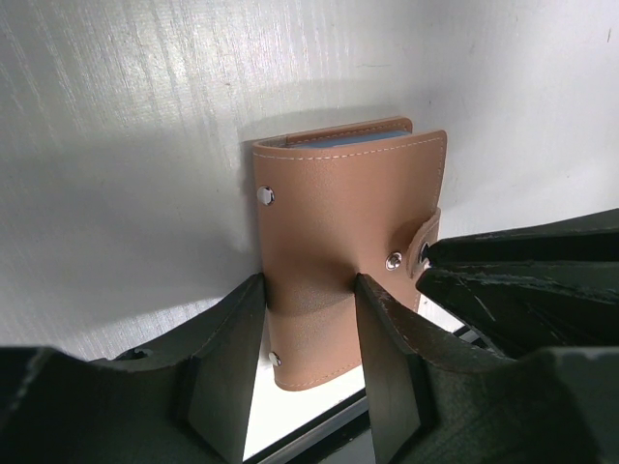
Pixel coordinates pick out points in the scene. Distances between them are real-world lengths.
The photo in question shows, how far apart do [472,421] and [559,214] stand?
0.264 meters

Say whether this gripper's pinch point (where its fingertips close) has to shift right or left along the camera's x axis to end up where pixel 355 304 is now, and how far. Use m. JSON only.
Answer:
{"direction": "right", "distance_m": 0.019}

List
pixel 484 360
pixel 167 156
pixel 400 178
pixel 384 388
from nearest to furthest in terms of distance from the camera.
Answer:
1. pixel 484 360
2. pixel 384 388
3. pixel 167 156
4. pixel 400 178

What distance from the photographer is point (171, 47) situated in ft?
0.344

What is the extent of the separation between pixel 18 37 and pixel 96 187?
0.039 meters

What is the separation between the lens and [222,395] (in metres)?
0.085

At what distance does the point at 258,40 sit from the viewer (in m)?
0.116

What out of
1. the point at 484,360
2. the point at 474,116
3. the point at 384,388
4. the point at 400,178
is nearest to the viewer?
the point at 484,360

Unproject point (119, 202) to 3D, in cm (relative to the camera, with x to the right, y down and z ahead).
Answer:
(-5.8, -1.1, 11.4)

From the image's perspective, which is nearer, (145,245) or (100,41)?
(100,41)

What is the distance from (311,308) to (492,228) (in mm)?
140

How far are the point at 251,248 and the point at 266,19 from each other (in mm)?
78

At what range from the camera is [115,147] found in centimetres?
10.8

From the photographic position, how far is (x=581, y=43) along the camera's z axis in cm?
19.9

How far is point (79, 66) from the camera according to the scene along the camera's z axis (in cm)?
9.6

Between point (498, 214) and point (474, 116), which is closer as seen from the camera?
point (474, 116)

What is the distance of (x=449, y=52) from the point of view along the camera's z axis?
0.156 m

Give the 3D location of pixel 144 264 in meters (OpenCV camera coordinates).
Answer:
(-0.056, 0.009, 0.126)

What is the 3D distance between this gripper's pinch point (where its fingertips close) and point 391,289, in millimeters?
40

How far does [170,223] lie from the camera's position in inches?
4.93

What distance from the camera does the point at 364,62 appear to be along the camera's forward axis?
0.453 ft

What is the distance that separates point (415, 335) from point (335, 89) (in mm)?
92

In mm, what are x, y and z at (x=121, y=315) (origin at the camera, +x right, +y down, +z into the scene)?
(-65, 27, 129)

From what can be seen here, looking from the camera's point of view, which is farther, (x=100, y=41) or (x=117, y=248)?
(x=117, y=248)

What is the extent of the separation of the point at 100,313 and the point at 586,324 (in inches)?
6.12

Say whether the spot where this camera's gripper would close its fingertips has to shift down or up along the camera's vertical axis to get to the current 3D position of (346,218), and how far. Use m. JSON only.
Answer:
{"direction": "up", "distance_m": 0.024}

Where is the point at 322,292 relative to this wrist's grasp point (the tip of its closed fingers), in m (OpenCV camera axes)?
(0.006, 0.004, -0.005)
